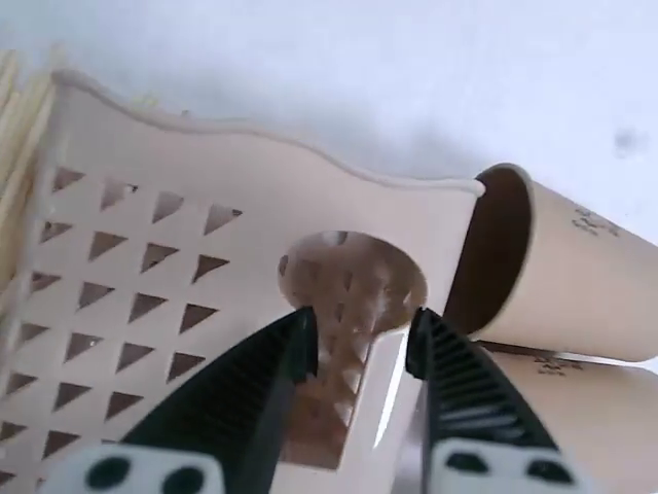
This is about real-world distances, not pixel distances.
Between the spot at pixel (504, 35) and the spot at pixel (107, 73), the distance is 19 cm.
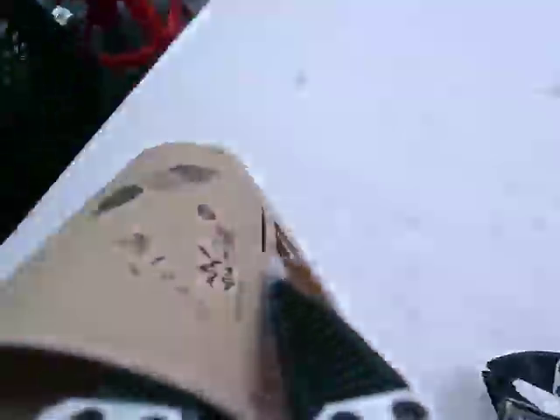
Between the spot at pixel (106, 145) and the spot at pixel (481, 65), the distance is 30 cm.
